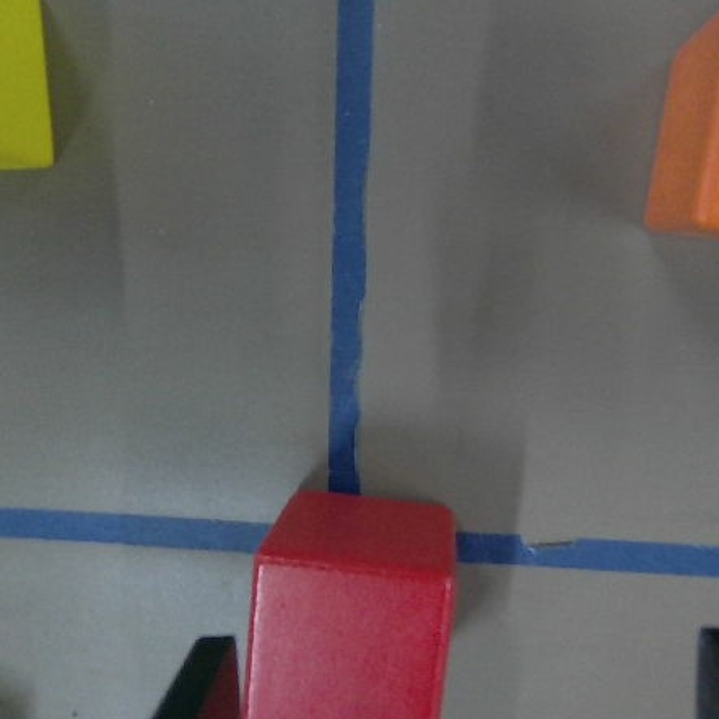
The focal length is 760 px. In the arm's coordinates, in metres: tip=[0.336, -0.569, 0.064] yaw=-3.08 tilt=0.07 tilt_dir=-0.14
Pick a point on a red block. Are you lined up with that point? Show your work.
Red block: pixel (355, 571)
Where the gripper would land: (462, 601)
Offset right in the picture ≈ -0.027 m
Offset up in the picture ≈ 0.009 m
Picture right, in the arm's axes = (cos(yaw), sin(yaw)) = (cos(-3.08), sin(-3.08)) = (-0.998, -0.062)
Picture up, in the arm's axes = (-sin(yaw), cos(yaw)) = (0.062, -0.998)
Move = offset right * picture right + offset up * picture up = -0.027 * (-0.998, -0.062) + 0.009 * (0.062, -0.998) = (0.028, -0.007) m
New position = tip + move = (0.336, -0.569) + (0.028, -0.007) = (0.364, -0.576) m
Distance to move = sqrt(0.028^2 + (-0.007)^2) = 0.029 m
Lined up (within 0.02 m)? 0.029 >= 0.02, so no
